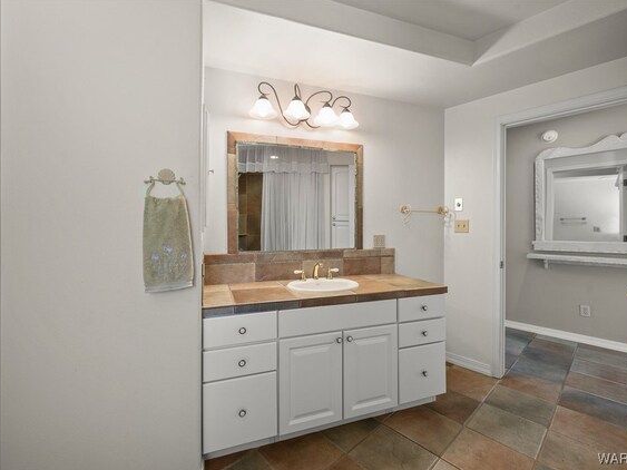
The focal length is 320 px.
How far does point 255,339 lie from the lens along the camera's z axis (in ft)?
5.35

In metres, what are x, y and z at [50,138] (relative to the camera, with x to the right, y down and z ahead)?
(-1.09, -0.40, 1.27)

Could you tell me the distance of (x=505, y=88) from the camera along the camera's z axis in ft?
8.13

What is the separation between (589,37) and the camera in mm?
1788

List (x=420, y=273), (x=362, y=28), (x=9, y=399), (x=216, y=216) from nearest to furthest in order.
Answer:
(x=9, y=399), (x=362, y=28), (x=216, y=216), (x=420, y=273)

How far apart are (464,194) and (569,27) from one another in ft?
4.26

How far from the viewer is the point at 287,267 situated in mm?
2308

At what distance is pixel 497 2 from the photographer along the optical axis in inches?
69.5

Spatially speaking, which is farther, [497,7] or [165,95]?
[497,7]

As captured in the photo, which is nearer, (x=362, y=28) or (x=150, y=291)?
(x=150, y=291)

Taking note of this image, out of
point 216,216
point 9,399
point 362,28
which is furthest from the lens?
point 216,216

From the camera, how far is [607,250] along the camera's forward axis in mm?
3133

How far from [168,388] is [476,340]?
7.94ft

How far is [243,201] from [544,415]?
242 centimetres

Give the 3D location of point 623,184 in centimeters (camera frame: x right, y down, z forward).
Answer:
(295, -49, 311)

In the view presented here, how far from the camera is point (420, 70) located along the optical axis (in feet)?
7.12

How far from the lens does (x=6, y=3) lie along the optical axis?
1.20 metres

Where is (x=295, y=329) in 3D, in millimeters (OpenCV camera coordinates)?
(-99, 512, 1717)

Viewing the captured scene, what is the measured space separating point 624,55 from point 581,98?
28 centimetres

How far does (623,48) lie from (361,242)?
1940 millimetres

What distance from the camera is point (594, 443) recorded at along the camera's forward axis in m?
1.82

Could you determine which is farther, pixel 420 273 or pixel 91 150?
pixel 420 273

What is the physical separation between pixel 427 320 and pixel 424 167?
1.41 metres
